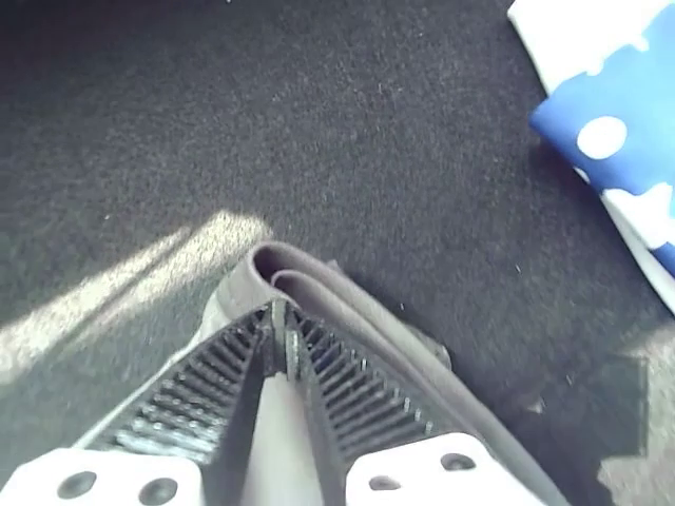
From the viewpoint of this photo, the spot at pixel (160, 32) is 162 mm away.
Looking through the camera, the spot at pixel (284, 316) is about 123 mm away.
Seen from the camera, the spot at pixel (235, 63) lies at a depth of 161 mm.
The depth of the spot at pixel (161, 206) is 158 mm.
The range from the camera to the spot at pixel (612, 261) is 154 mm.
